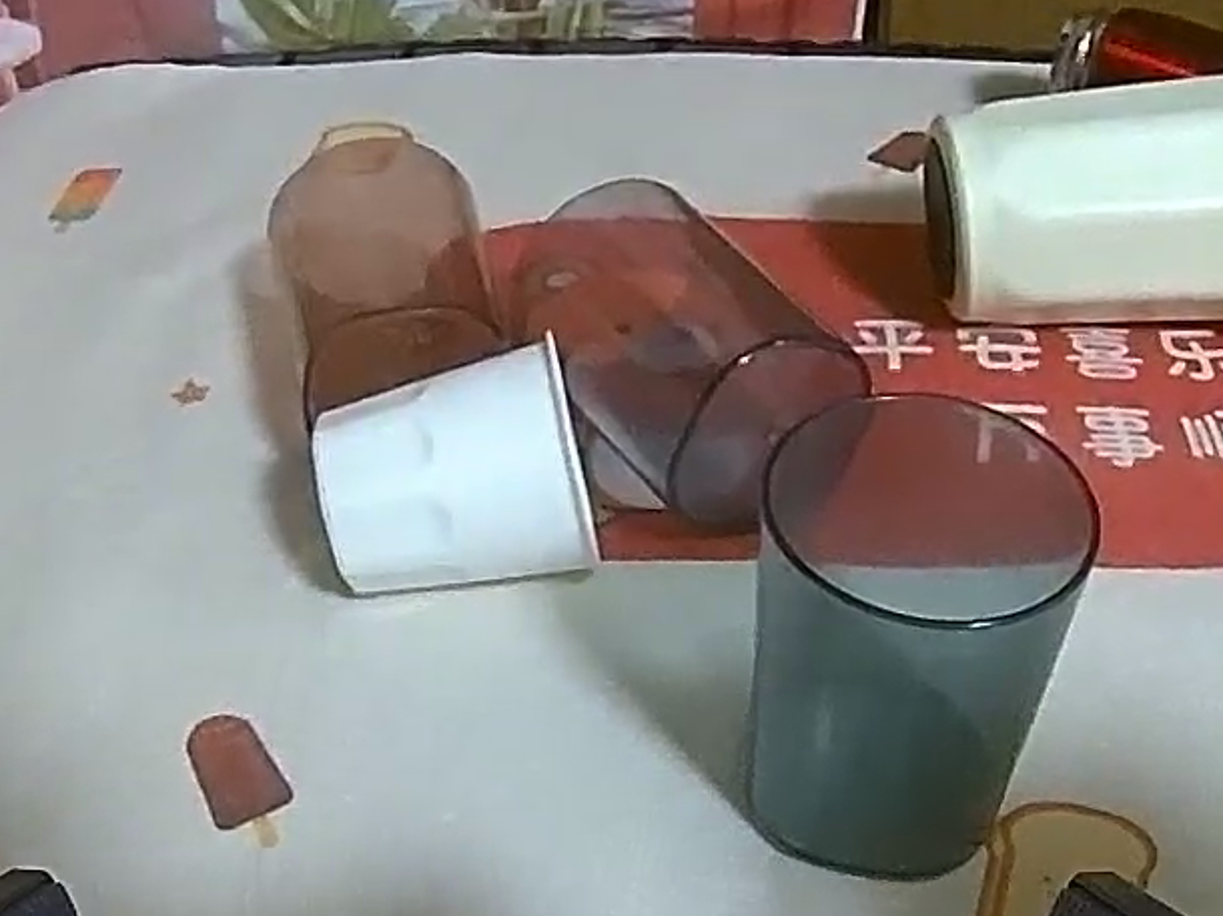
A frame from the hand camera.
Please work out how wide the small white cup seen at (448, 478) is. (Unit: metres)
I'd put it at 0.067 m.
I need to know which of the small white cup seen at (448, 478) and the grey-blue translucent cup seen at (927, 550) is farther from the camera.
That's the small white cup.
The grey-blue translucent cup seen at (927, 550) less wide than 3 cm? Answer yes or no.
No
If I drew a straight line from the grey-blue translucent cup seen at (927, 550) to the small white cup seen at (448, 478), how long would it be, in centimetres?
My estimate is 12.5 cm.
